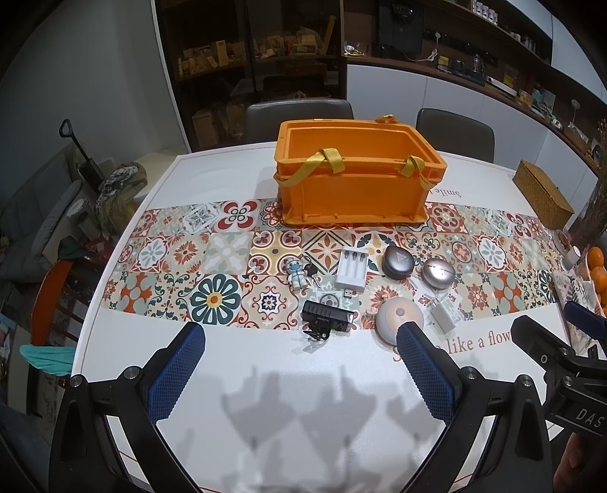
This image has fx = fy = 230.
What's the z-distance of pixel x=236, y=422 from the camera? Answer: It's 9.7 in away.
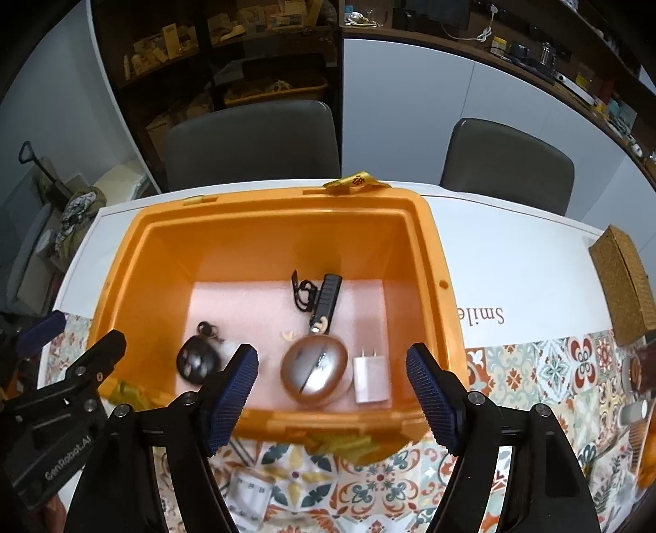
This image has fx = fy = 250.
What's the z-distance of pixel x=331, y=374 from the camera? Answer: It's 8.4 in away.
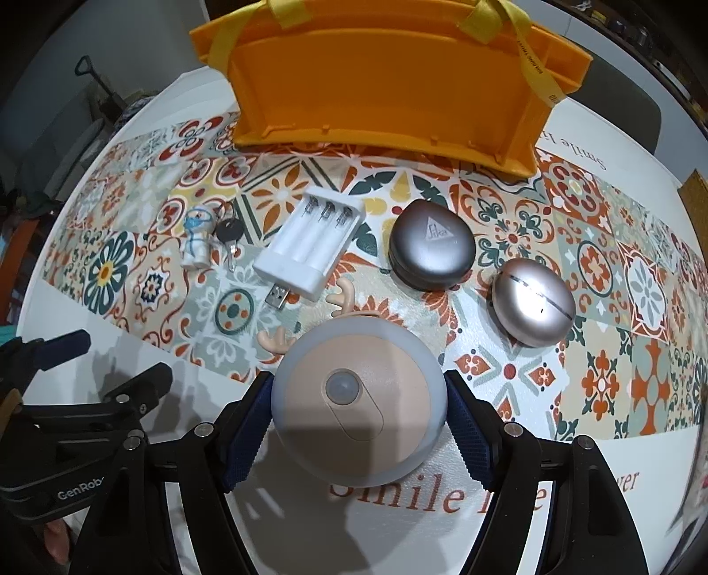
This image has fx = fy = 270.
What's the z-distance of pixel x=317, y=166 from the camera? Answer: It's 8.3 in away.
